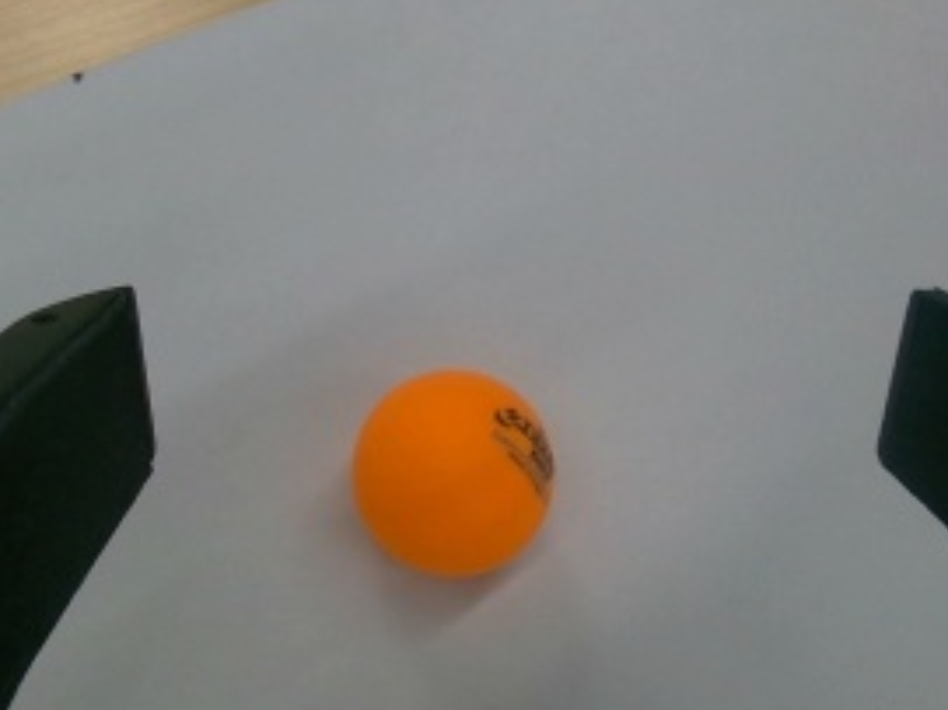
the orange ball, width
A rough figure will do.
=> 4 cm
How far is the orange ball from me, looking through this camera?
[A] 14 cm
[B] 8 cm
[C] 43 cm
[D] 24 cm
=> A
